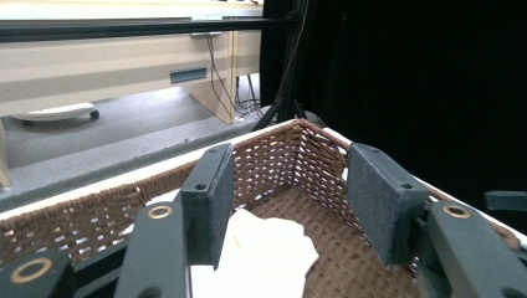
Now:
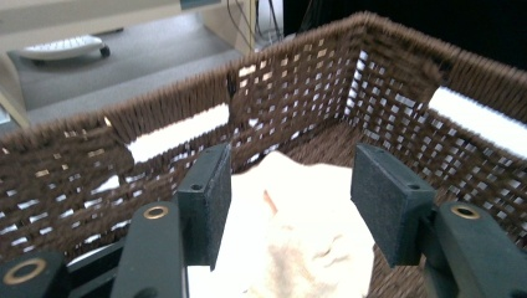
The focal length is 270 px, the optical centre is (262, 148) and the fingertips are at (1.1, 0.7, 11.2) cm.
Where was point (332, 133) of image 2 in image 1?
[285, 195]
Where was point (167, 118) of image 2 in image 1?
[172, 186]
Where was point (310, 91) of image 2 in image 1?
[266, 167]
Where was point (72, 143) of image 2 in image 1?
[116, 201]
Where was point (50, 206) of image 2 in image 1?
[92, 243]
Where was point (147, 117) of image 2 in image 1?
[161, 186]
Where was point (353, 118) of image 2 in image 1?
[300, 185]
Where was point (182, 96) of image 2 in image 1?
[183, 173]
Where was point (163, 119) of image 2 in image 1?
[169, 187]
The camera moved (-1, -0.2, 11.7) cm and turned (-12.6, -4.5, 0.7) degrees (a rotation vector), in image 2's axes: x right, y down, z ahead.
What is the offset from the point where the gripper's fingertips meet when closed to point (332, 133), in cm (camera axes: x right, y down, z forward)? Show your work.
Match in image 1: (285, 195)
Lens distortion: small
Without the rotation = (285, 195) rotated by (12.6, 4.5, -0.7) degrees = (306, 135)
Shift in x = 306 - 332 = -26 px
Pixels from centre = 306 - 262 = 44 px
Depth = (focal length * move right - pixels from centre * move ahead) / shift = (270 * (-1) - 44 * 11.7) / (-26) = (-270 - 514.8) / (-26) = -784.8 / (-26) = 30.2 cm
Right of the camera = (x - centre x) * depth / focal length = (332 - 262) * 30.2 / 270 = 7.8 cm
Down from the camera = (y - centre y) * depth / focal length = (133 - 148) * 30.2 / 270 = -1.7 cm
Offset = (right, down, depth) - fingertips = (7.8, -1.7, 30.2) - (1.1, 0.7, 11.2) = (6.7, -2.4, 19.0) cm
Between the fingers? no
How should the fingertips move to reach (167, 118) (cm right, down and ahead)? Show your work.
Match in image 1: (172, 186)
Lens distortion: small
Without the rotation = (172, 186) rotated by (12.6, 4.5, -0.7) degrees = (196, 127)
Shift in x = 196 - 167 = 29 px
Pixels from centre = 196 - 262 = -66 px
Depth = (focal length * move right - pixels from centre * move ahead) / shift = (270 * (-1) - (-66) * 11.7) / 29 = (-270 - (-772.2)) / 29 = 502.2 / 29 = 17.3 cm
Right of the camera = (x - centre x) * depth / focal length = (167 - 262) * 17.3 / 270 = -6.1 cm
Down from the camera = (y - centre y) * depth / focal length = (118 - 148) * 17.3 / 270 = -1.9 cm
Offset = (right, down, depth) - fingertips = (-6.1, -1.9, 17.3) - (1.1, 0.7, 11.2) = (-7.2, -2.6, 6.1) cm
Between the fingers? no
